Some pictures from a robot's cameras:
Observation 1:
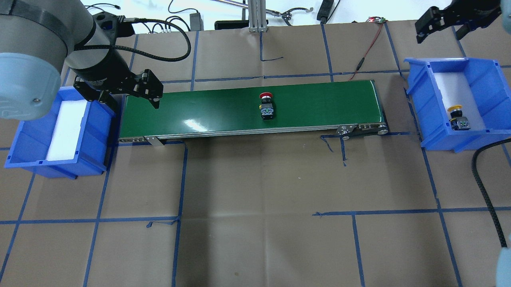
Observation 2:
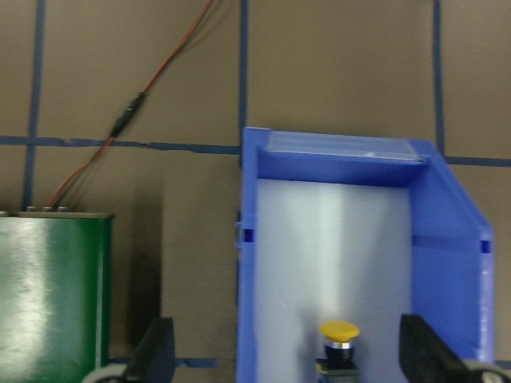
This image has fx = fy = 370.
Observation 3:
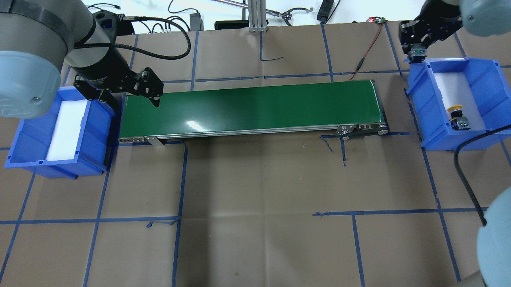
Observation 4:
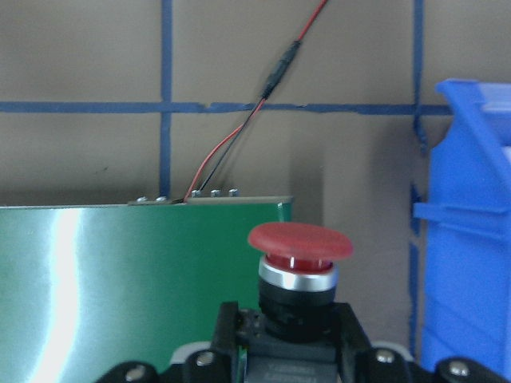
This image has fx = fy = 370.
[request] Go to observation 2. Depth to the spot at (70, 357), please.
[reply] The spot at (70, 357) sits about 0.349 m away.
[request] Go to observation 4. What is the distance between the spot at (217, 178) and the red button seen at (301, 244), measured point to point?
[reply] 0.250 m
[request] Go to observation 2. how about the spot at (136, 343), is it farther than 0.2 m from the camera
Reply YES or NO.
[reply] YES
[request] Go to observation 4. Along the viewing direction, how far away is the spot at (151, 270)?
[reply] Roughly 0.313 m.
